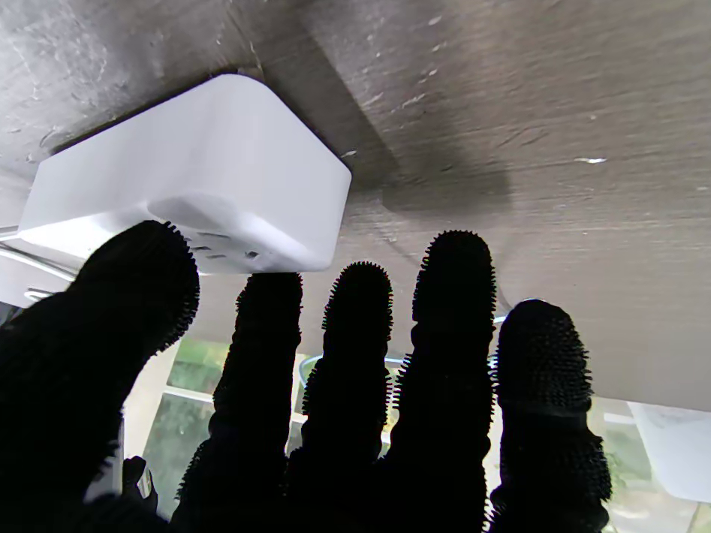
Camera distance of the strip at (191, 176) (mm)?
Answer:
82
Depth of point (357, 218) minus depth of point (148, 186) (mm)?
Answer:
56
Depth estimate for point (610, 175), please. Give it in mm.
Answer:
100
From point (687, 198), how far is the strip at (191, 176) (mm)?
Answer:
113
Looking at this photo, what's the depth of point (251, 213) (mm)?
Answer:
84
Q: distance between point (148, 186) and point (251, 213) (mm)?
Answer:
27
